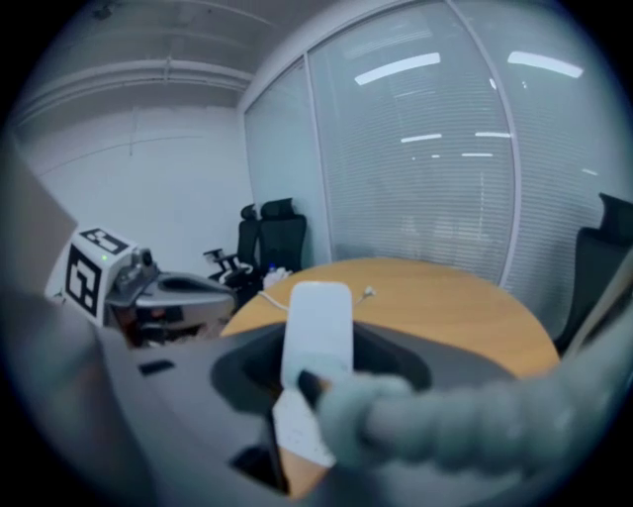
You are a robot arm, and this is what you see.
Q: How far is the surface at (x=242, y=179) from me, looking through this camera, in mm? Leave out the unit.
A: 1589
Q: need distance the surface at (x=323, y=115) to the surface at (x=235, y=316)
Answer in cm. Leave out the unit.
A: 120.6
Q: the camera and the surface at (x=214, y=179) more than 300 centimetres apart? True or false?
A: False
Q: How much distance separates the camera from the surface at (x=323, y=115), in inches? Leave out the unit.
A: 31.2
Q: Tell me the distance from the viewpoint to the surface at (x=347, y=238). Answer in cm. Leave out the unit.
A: 98.8
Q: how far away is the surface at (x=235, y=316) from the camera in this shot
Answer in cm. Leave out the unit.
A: 43.2
